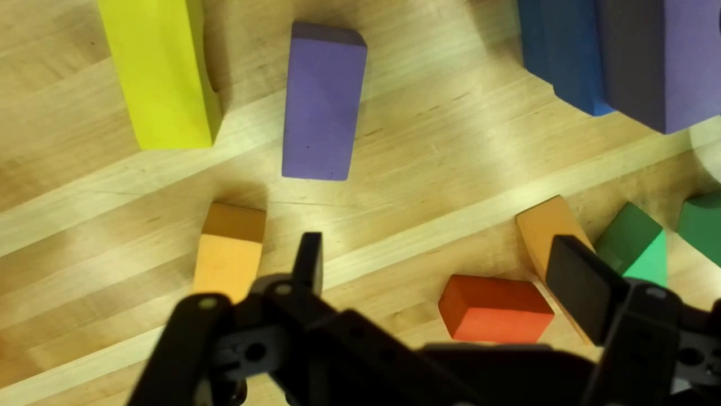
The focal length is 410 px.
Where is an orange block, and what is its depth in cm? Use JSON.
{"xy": [497, 310], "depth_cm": 31.2}
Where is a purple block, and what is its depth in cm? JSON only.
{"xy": [329, 49], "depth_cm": 19.8}
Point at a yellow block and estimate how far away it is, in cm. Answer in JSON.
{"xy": [154, 27], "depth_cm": 18.2}
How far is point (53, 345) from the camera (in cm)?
32.6
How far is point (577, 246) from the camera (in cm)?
14.4
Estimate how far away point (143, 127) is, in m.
0.205
